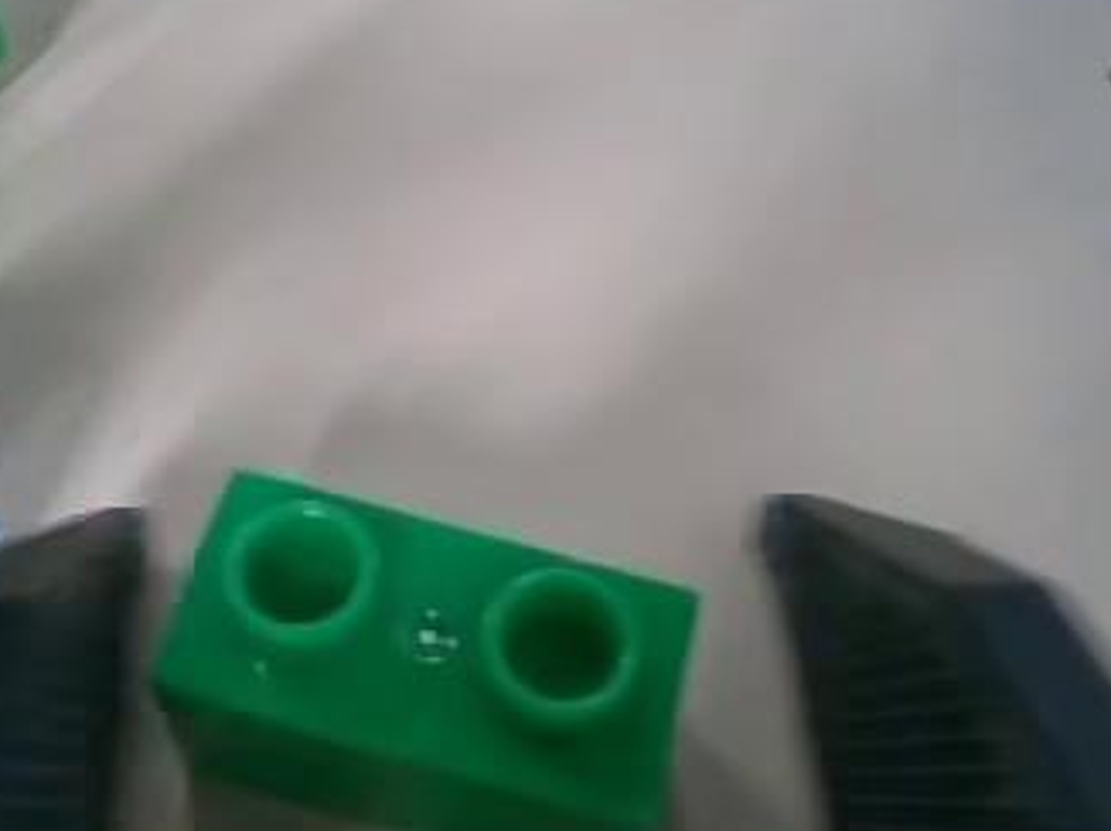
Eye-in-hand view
> Please report the distance between the lens and the narrow green block. (Unit: cm)
Approximately 8.5 centimetres
